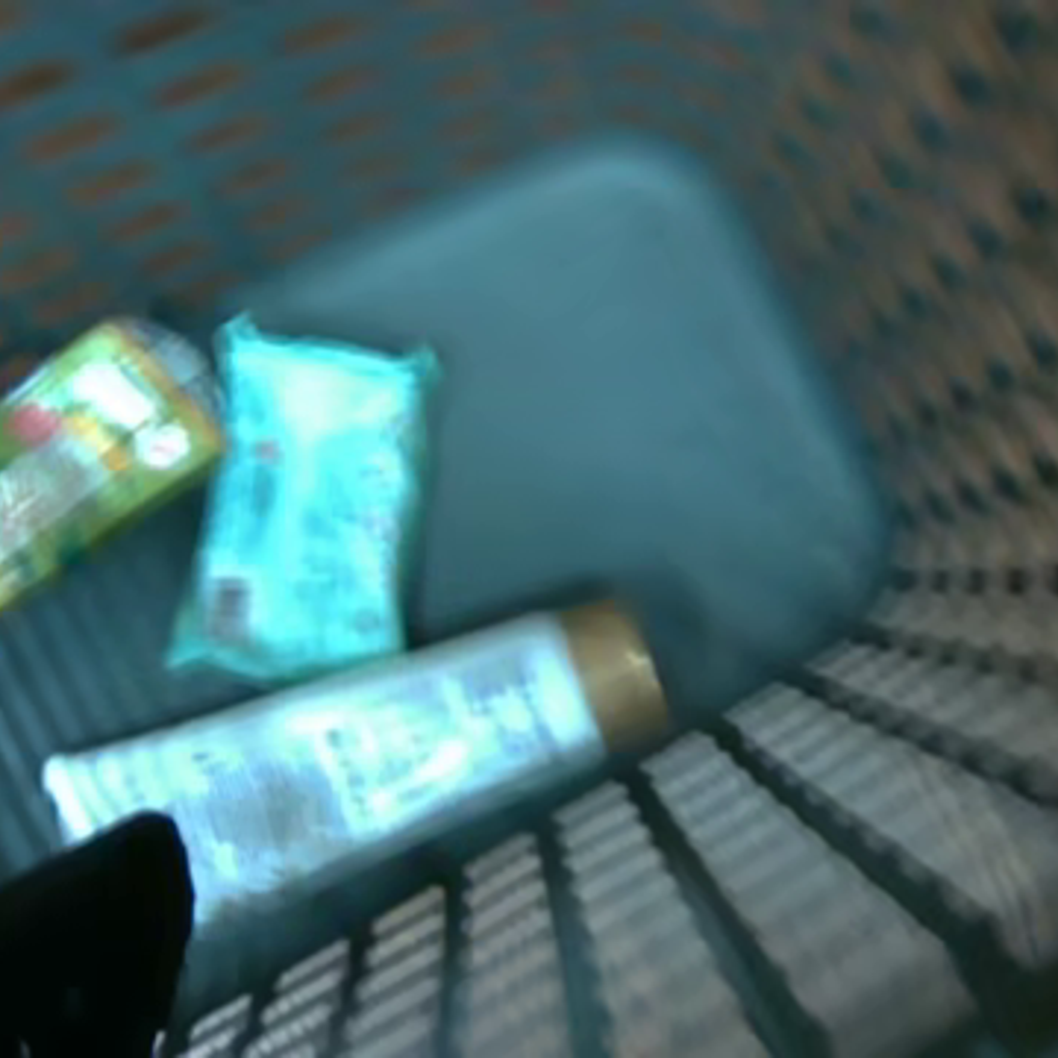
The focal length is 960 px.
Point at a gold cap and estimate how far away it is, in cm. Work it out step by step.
Location: (612, 659)
Edges: (591, 604), (643, 741)
Size in pixels = sqrt((643 - 591)**2 + (741 - 604)**2) = 147 px
Actual size ~ 5.3 cm
Distance = focal length * actual size / size in pixels = 960 * 5.3 / 147 = 34.6 cm
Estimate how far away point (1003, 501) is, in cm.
30.4
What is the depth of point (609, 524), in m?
0.378
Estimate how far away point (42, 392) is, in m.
0.307
